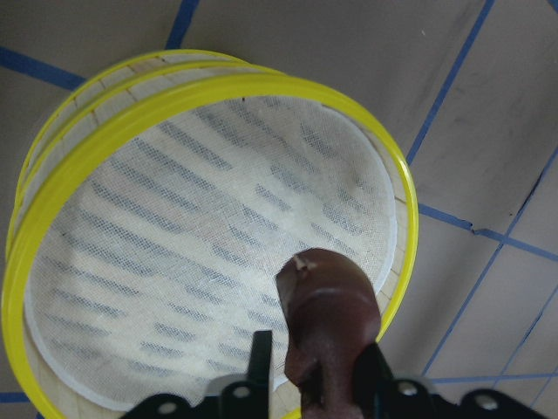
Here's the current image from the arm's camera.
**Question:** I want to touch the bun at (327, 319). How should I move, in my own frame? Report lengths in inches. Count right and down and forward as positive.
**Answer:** 0.2, -0.8, -0.5

